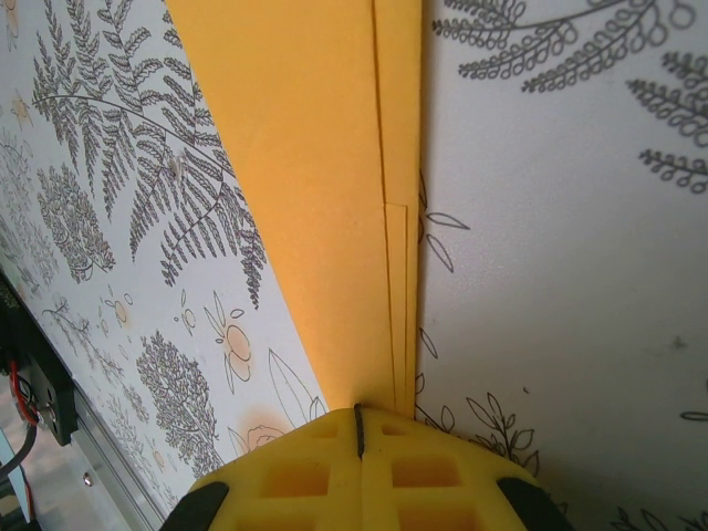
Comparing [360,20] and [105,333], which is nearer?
[360,20]

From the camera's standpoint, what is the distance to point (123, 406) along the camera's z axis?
0.208 meters

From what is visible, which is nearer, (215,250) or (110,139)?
(215,250)

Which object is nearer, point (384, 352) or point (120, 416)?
point (384, 352)

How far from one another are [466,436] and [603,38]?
64 millimetres

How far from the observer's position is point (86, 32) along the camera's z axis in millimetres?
125

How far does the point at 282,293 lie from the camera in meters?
0.092

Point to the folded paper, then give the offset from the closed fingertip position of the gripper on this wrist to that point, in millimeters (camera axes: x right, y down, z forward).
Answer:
[321, 166], offset (-7, -52, -20)

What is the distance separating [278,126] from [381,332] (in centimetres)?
4.1

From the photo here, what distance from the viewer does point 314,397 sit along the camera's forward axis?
103mm

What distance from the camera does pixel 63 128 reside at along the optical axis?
0.516ft

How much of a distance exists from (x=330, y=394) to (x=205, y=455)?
3.61 inches

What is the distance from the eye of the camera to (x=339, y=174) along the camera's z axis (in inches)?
2.86

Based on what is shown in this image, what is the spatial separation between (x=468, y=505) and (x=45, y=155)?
0.666ft

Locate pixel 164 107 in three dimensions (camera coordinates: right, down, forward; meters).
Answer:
(-0.049, -0.040, 0.110)

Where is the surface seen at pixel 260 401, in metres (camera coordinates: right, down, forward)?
(-0.027, 0.038, 0.120)

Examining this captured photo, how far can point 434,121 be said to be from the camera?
6.4 cm

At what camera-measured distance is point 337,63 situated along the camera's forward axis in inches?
2.58
